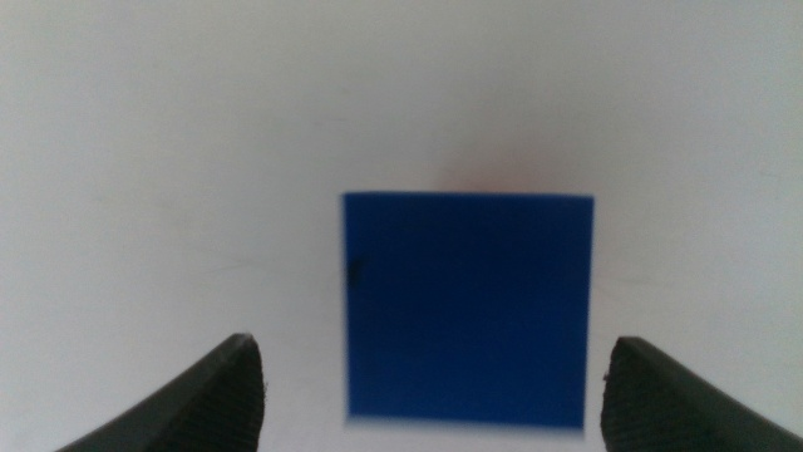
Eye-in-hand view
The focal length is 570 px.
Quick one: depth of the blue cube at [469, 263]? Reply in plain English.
Somewhere near 5.5 inches.
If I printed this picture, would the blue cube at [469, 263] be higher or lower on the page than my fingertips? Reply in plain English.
The blue cube at [469, 263] is higher in the picture.
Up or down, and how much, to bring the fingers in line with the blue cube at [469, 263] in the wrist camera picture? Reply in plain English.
Move 0.6 inches up.
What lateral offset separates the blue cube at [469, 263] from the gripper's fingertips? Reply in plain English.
Close to 0.4 inches right.
